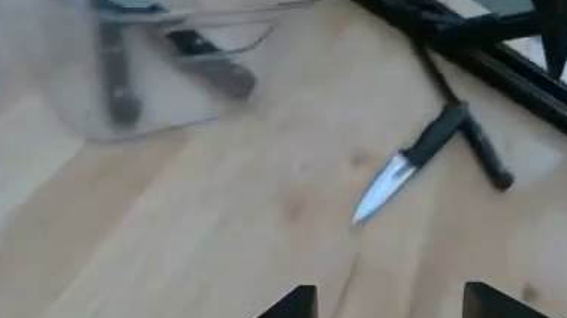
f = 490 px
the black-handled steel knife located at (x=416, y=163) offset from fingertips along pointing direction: 0.308m.
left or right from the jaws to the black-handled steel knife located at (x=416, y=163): Right.
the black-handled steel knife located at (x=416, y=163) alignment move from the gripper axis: Right 0.052m, then down 0.044m.
